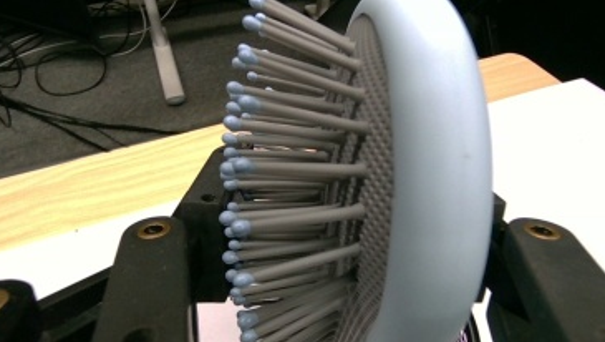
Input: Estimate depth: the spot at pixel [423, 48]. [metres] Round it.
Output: 0.06m
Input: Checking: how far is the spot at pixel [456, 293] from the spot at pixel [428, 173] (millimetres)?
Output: 21mm
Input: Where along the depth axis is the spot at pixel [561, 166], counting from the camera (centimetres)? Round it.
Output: 35cm
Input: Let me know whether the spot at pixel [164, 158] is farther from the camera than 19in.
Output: Nope
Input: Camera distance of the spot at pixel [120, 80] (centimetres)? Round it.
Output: 134cm
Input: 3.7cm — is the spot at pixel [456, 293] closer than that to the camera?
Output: Nope
